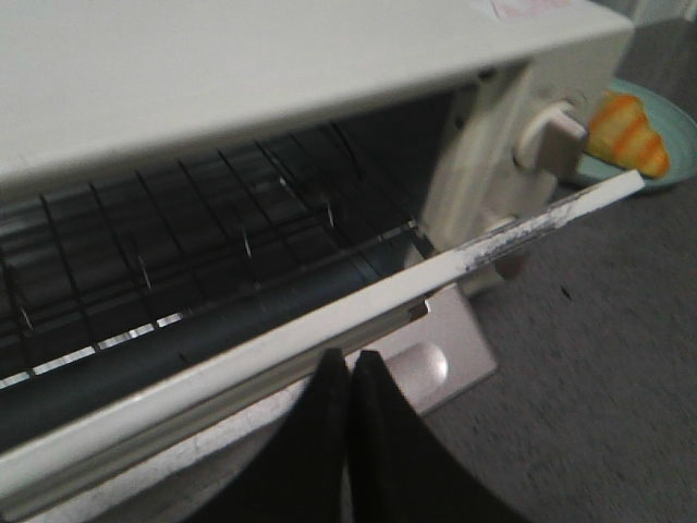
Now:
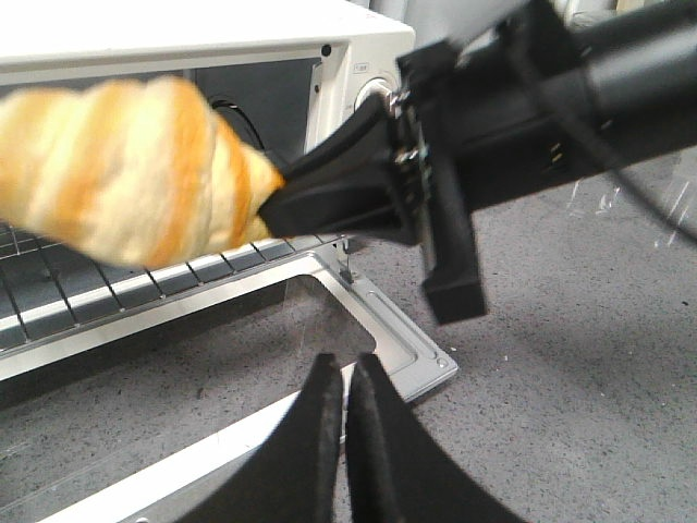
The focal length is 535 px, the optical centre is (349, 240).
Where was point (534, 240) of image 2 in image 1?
out of view
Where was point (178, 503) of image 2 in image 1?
out of view
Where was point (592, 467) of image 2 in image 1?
out of view
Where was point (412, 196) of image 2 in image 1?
moved
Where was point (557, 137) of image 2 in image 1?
moved
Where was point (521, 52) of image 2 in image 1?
moved
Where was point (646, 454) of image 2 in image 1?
out of view
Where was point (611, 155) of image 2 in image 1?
moved
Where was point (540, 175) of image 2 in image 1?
moved
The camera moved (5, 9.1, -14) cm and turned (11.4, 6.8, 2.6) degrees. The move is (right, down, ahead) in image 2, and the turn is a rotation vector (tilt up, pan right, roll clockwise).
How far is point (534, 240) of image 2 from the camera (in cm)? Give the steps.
Same point in image 1: out of view, so can't triangulate
Depth ≈ 53.9 cm
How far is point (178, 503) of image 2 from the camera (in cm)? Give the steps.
Same point in image 1: out of view, so can't triangulate
Depth ≈ 26.3 cm
